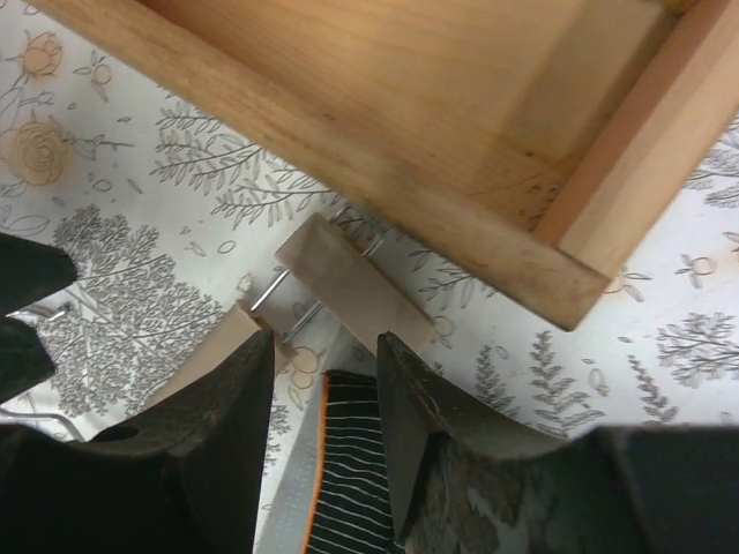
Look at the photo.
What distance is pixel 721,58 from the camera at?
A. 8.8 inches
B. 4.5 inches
B.
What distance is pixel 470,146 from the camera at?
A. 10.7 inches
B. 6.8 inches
B.
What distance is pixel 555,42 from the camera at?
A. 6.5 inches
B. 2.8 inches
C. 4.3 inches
A.
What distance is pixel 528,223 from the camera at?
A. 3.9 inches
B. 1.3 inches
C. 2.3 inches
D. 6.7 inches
D.
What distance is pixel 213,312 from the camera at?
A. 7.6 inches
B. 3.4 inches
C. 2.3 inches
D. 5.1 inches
A.
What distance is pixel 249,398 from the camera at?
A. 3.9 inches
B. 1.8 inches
A.
